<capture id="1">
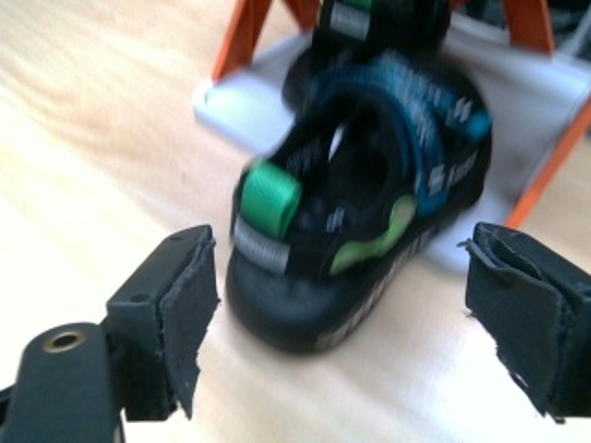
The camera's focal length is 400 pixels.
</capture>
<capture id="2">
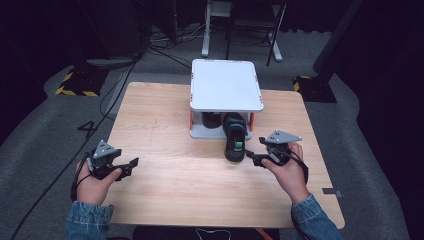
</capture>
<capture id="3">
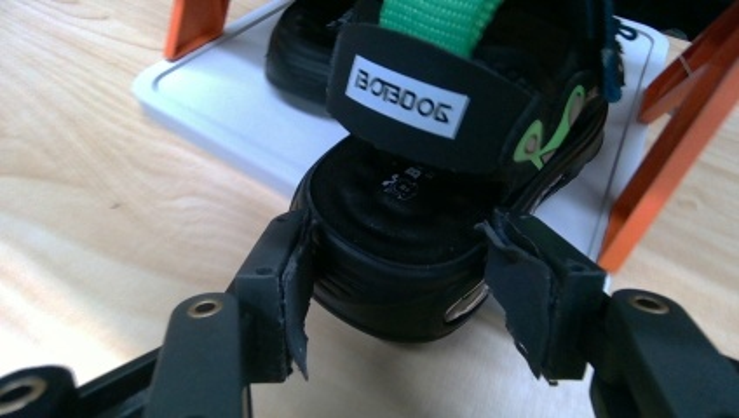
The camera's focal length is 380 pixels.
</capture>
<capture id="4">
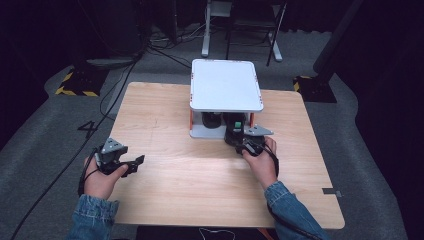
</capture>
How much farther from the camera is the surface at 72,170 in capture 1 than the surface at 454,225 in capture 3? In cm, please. 17.5 cm
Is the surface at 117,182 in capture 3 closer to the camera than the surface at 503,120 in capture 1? yes
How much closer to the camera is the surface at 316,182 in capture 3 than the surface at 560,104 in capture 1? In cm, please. 19.7 cm
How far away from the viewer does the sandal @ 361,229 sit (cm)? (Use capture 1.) 17.3 cm
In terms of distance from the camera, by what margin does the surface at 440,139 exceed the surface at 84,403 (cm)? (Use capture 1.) 13.4 cm
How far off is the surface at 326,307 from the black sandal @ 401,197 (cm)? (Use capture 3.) 4.3 cm
